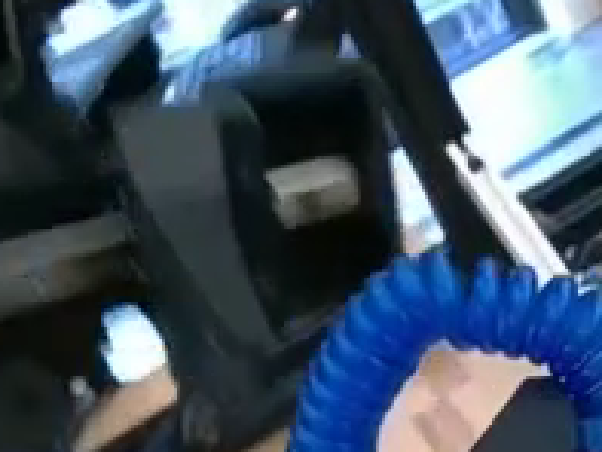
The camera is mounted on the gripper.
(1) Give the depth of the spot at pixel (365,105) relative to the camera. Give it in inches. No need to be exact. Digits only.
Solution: 9
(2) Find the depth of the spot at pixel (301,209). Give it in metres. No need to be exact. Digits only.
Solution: 0.24
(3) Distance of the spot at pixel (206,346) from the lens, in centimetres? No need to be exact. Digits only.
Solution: 18
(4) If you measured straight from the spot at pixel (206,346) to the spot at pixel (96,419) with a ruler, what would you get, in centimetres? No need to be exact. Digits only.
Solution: 57
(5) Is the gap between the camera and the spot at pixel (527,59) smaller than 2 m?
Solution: No
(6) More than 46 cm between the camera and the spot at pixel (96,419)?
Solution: Yes
